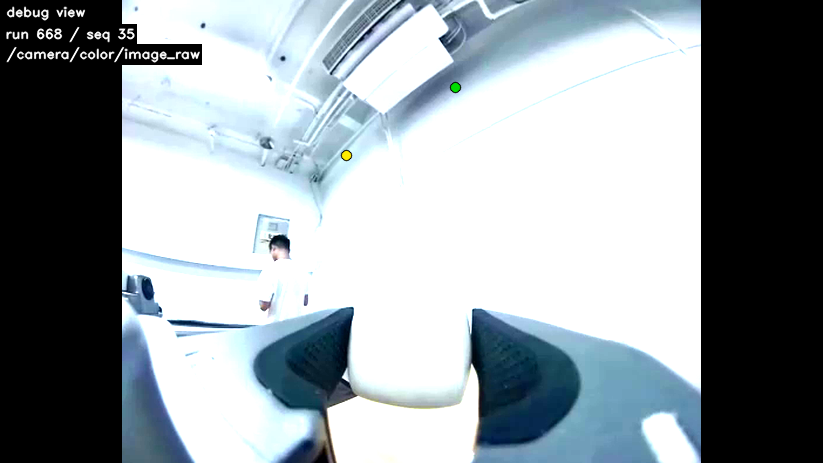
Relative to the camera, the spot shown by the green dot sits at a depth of 1.24 meters.
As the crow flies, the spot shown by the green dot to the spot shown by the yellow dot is 1.58 meters.
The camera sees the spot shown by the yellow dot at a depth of 2.18 meters.
